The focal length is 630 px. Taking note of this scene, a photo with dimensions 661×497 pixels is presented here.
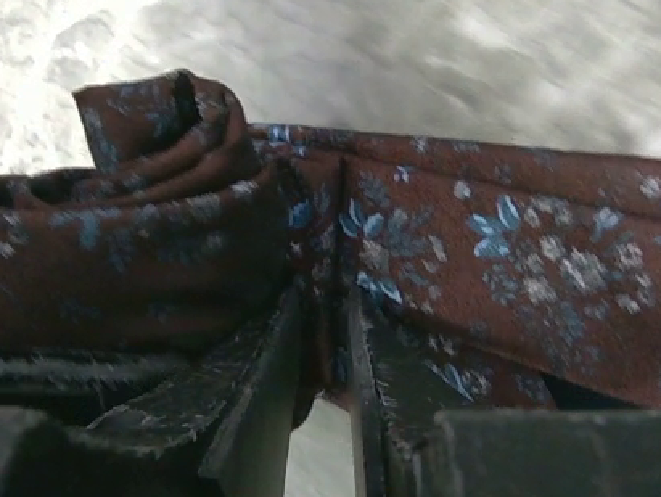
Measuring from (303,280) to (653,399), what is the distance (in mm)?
70

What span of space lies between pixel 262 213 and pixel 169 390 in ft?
0.143

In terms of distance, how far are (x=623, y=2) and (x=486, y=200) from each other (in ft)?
0.132

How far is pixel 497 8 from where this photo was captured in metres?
0.116

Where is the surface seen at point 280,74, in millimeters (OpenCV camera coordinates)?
(-12, -43, 154)

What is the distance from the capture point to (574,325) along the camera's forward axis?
107 mm

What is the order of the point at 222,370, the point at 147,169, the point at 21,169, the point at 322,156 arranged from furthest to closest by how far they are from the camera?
the point at 21,169
the point at 322,156
the point at 147,169
the point at 222,370

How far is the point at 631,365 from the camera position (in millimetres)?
102

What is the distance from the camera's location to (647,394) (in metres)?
0.101

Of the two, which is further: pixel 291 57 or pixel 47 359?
pixel 291 57

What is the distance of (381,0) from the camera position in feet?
0.430

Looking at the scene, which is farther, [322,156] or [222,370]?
[322,156]

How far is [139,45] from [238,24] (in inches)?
1.68

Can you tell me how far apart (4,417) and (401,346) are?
76 mm

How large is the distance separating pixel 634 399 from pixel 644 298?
1.7cm

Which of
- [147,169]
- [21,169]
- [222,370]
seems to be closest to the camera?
[222,370]

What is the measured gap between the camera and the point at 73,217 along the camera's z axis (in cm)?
10.0

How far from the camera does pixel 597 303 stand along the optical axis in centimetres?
10.4

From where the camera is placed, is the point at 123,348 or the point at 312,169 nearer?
the point at 123,348

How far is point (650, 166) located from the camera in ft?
0.342

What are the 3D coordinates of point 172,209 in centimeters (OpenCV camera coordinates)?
(-2.7, -0.7, 10.9)

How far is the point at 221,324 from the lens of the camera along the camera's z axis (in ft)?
0.392

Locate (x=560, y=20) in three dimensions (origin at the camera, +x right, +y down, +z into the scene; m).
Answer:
(0.041, -0.041, 0.110)
